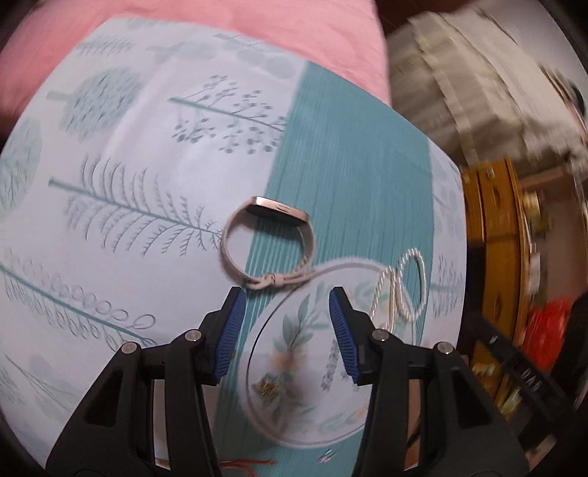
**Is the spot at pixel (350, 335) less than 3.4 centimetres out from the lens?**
No

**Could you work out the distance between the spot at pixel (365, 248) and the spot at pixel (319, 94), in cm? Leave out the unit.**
17.4

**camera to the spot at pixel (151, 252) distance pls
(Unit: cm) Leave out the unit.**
13.3

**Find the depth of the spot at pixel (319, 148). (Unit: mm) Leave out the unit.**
203

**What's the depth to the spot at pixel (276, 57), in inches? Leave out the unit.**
8.1

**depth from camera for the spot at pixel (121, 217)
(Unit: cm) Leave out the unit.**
12.7

